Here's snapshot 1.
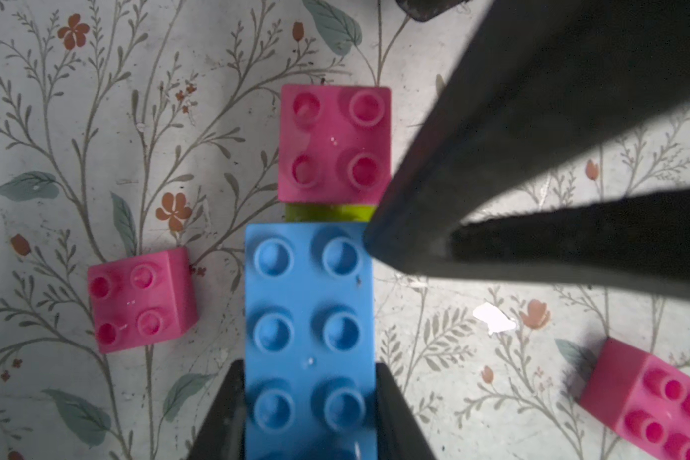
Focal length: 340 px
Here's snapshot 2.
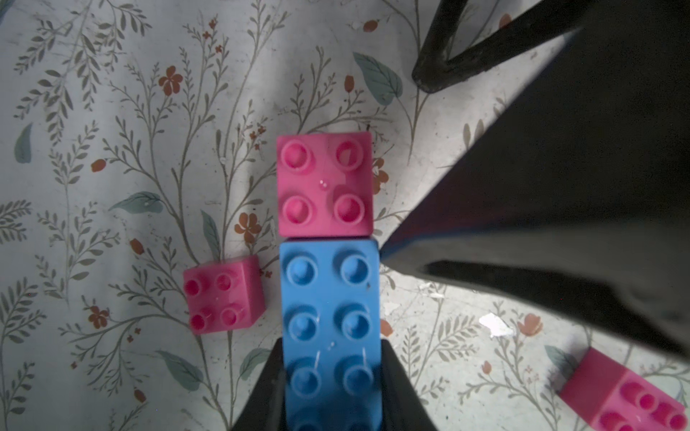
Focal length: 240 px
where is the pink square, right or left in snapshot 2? left
